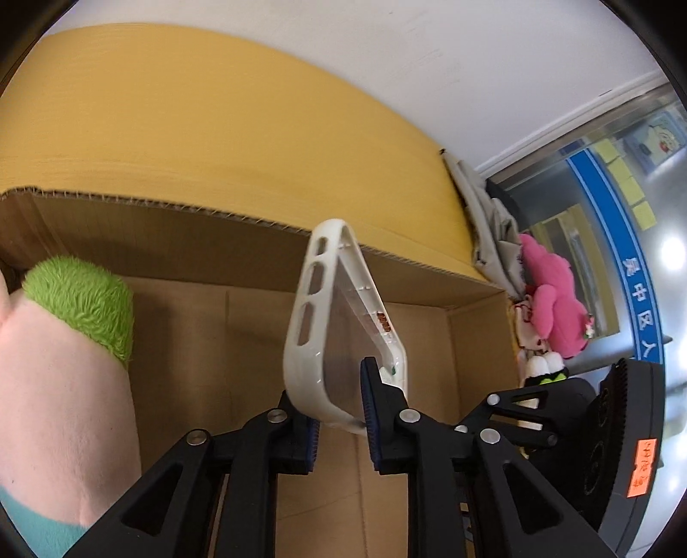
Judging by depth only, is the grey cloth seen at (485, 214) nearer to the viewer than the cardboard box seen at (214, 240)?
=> nope
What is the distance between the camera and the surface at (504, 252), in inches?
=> ~18.9 inches
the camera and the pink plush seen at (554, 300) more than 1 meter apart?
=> nope
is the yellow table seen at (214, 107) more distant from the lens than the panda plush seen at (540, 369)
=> nope
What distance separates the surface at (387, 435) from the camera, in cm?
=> ~7.2 centimeters
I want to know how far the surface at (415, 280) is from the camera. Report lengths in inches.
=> ~7.6 inches
